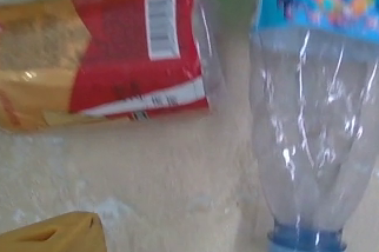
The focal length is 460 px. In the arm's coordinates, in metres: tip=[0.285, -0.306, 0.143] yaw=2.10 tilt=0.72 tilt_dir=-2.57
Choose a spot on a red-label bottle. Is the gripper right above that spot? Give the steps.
Red-label bottle: pixel (88, 57)
Where the gripper would land: (261, 202)
Offset right in the picture ≈ -0.065 m
Offset up in the picture ≈ 0.054 m
Picture right, in the arm's axes = (cos(yaw), sin(yaw)) = (cos(2.10), sin(2.10)) = (-0.505, 0.863)
Picture up, in the arm's axes = (-sin(yaw), cos(yaw)) = (-0.863, -0.505)
Move = offset right × picture right + offset up × picture up = -0.065 × (-0.505, 0.863) + 0.054 × (-0.863, -0.505) = (-0.014, -0.083) m
Goal = tip + move = (0.285, -0.306) + (-0.014, -0.083) = (0.271, -0.389) m
Distance to move = √((-0.014)² + (-0.083)²) = 0.084 m
Lined up (within 0.02 m)? 0.084 ≥ 0.02, so no
